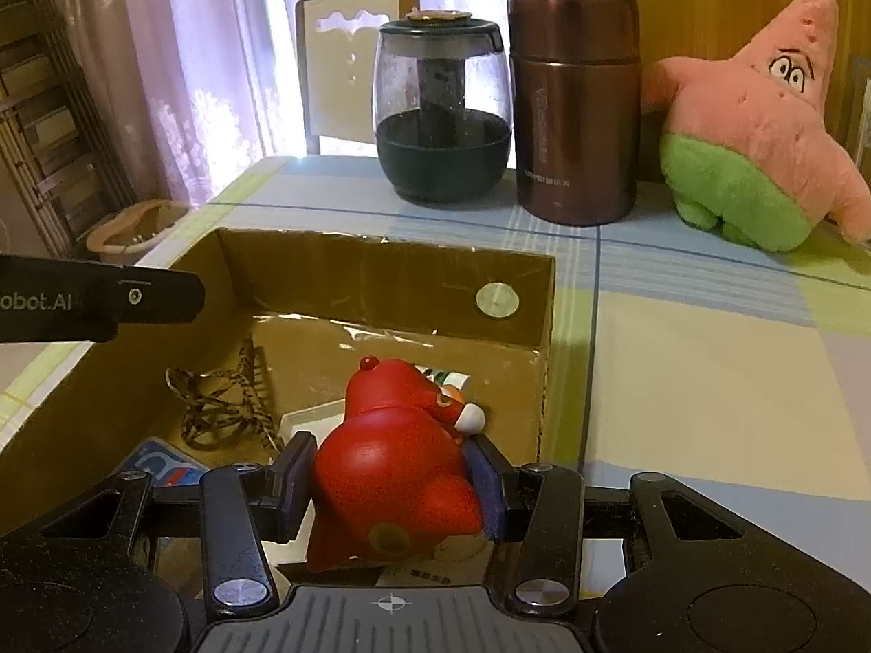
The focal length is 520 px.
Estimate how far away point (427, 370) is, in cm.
29.0
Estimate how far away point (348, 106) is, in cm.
117.3
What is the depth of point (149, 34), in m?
1.41
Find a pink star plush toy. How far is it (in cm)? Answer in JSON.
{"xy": [764, 135], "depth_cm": 28.6}
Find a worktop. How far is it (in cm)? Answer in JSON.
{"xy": [702, 396], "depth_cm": 24.9}
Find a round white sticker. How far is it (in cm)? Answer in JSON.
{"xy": [497, 300], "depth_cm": 28.8}
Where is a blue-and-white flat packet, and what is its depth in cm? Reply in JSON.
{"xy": [166, 465], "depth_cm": 21.1}
